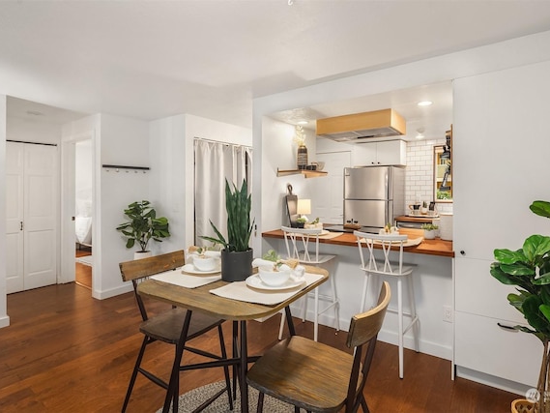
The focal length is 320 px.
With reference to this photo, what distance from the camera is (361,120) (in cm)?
320

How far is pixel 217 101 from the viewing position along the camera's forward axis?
3.53m

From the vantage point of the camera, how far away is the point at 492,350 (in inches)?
82.1

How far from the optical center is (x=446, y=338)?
256cm

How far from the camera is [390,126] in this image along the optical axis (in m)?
3.05

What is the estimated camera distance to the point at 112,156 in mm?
4195

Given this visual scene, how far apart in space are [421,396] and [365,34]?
2403 millimetres

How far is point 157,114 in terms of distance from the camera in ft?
13.7

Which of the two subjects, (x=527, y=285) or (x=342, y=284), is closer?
(x=527, y=285)

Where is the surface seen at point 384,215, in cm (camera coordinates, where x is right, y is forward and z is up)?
(164, 466, -13)

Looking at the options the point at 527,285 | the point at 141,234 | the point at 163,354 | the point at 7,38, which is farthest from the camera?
the point at 141,234

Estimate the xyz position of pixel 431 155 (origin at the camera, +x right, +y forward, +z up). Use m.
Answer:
(2.52, 4.98, 0.82)

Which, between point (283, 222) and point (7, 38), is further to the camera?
point (283, 222)

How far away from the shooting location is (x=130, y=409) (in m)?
1.98

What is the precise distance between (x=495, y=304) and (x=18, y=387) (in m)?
3.32

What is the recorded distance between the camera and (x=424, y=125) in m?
3.83

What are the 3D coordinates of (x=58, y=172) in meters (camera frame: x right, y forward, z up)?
(-3.18, 4.80, 0.50)

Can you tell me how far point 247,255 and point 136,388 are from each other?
4.56 ft

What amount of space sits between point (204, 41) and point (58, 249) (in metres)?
4.19

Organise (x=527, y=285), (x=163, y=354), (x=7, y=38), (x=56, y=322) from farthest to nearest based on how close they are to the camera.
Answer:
(x=56, y=322), (x=163, y=354), (x=7, y=38), (x=527, y=285)

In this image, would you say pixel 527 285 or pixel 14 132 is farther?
pixel 14 132

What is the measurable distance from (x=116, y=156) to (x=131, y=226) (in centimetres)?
95

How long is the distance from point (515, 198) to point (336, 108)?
1.69 m
